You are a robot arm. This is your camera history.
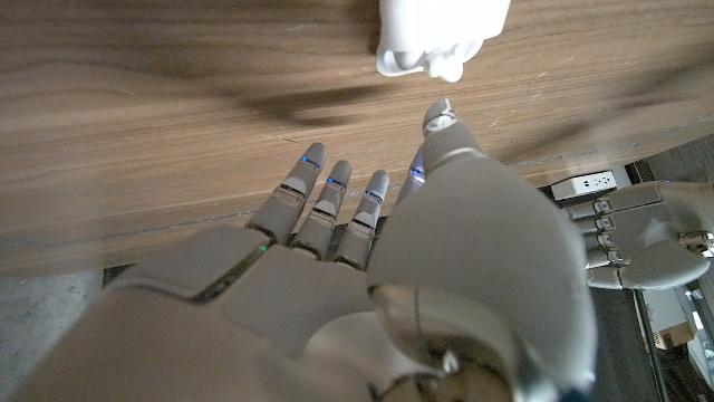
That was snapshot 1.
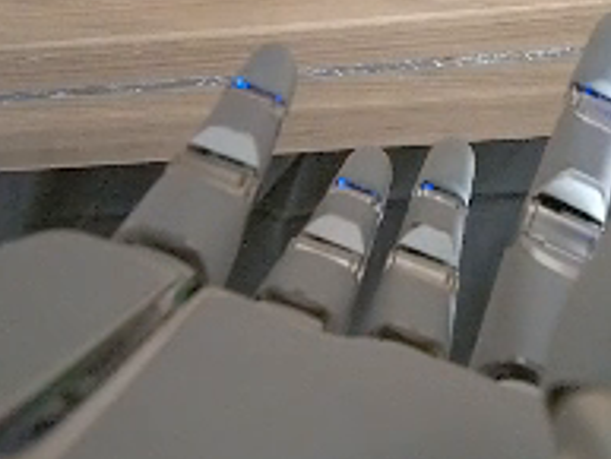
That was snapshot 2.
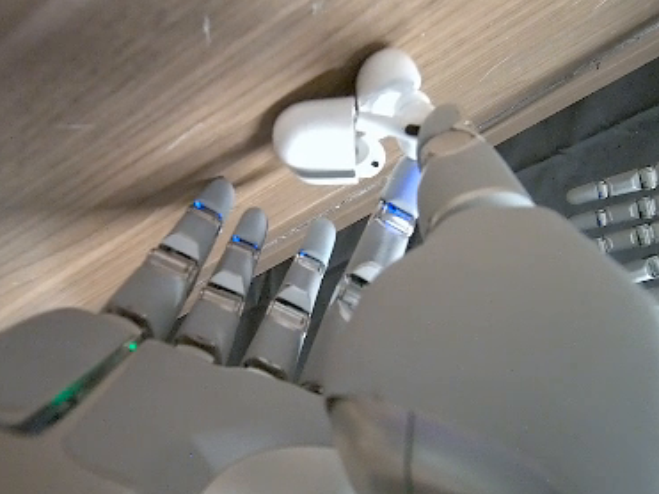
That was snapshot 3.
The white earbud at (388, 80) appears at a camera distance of 13 cm.
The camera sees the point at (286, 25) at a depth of 11 cm.
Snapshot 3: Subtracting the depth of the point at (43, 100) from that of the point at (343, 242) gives 64 cm.
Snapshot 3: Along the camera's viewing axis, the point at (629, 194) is 39 cm out.
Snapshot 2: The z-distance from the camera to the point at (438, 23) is 37 cm.
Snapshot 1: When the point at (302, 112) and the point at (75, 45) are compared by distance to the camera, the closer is the point at (75, 45).
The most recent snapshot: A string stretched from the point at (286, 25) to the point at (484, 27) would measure 11 cm.
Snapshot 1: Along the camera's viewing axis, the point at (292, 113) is 19 cm out.
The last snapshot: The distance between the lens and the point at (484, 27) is 18 cm.
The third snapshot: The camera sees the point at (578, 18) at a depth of 24 cm.
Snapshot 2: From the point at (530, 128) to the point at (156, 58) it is 33 cm.
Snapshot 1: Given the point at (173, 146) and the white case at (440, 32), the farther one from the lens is the point at (173, 146).
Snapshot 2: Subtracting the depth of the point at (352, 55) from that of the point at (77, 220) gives 41 cm.
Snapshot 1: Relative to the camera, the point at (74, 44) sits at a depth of 11 cm.
